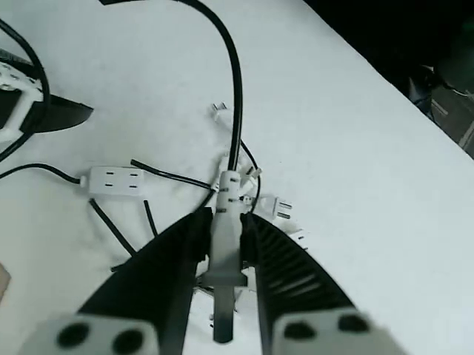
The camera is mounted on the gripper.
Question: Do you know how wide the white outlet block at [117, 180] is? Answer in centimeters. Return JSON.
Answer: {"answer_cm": 2.7}

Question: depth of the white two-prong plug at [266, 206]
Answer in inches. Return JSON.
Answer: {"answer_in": 14.0}

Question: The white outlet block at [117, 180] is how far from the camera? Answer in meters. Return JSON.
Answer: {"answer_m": 0.316}

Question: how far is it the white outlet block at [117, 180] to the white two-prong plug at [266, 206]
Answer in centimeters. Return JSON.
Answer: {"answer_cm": 15.3}

